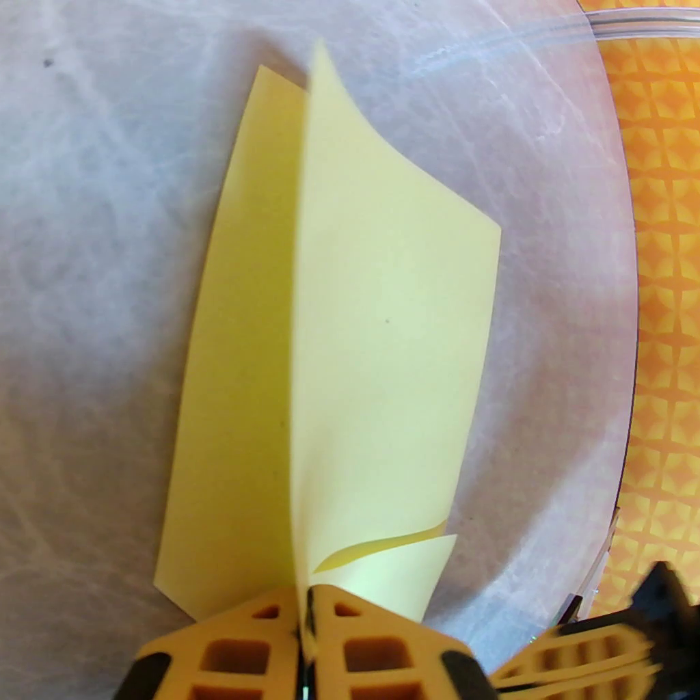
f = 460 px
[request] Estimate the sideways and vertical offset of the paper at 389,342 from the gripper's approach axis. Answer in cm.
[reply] 3.0cm to the right, 3.9cm up
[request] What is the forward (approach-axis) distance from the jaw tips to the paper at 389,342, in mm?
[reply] 37mm
